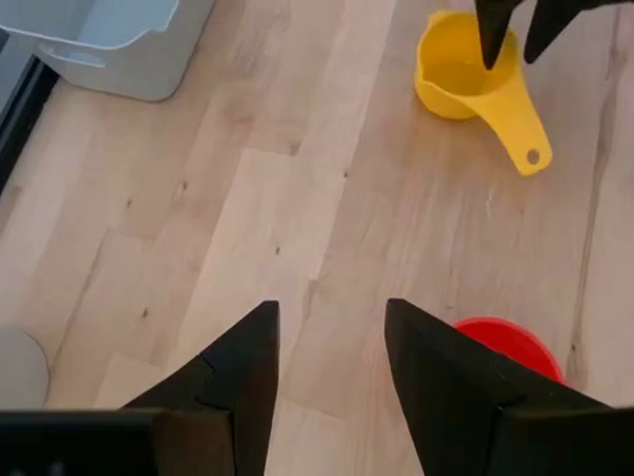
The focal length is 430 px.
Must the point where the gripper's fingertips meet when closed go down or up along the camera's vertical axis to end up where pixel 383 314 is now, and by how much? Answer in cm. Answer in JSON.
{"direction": "down", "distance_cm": 3.7}

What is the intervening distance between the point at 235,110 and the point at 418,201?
18.1cm

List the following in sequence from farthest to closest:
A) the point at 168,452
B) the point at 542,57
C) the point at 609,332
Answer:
the point at 542,57
the point at 609,332
the point at 168,452

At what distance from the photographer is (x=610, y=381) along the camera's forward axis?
30.2cm

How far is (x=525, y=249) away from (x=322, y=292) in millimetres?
158

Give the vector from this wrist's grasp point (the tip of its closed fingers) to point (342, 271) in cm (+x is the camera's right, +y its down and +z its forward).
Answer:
(1.4, 0.6, 22.8)

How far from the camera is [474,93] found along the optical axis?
14.08 inches

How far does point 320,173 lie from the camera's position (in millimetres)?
362

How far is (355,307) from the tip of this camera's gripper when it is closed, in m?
0.223

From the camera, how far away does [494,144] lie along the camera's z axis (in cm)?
35.8

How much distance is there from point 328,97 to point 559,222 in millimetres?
215

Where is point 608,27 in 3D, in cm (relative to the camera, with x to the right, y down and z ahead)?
(25.3, -18.3, 38.0)

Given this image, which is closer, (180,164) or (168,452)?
(168,452)

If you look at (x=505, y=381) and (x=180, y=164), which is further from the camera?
(x=180, y=164)

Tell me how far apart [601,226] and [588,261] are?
0.099 feet

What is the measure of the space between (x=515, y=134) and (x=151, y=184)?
11.67 inches

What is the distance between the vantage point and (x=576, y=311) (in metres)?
0.317

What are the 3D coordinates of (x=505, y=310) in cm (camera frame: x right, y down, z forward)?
(13.9, 5.3, 32.0)

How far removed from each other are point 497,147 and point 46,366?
0.408 meters

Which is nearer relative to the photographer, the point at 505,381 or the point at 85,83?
the point at 505,381

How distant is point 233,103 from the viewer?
388mm

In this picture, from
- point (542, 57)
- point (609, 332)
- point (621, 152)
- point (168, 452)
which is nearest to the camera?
point (168, 452)

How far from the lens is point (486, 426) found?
6.1 cm

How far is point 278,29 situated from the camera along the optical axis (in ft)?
1.333

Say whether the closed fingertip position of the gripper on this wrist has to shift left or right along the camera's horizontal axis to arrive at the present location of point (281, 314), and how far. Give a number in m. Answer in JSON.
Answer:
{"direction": "left", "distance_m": 0.033}

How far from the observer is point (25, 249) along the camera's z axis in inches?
14.26

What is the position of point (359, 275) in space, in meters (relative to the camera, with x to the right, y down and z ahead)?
(0.033, 0.029, 0.335)
